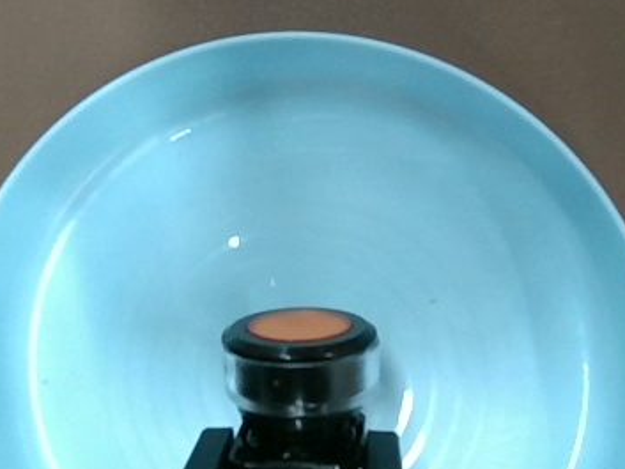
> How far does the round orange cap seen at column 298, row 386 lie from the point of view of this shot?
Somewhere near 5.3 in.
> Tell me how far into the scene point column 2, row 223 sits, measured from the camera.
Point column 2, row 223 sits about 7.1 in away.
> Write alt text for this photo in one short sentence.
A black cylindrical object with an orange top sits at the gripper's jaws, in front of a shiny light blue dish on a brown surface.
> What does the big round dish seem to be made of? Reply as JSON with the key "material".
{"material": "glossy ceramic or plastic"}
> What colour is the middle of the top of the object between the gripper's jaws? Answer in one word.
Orange
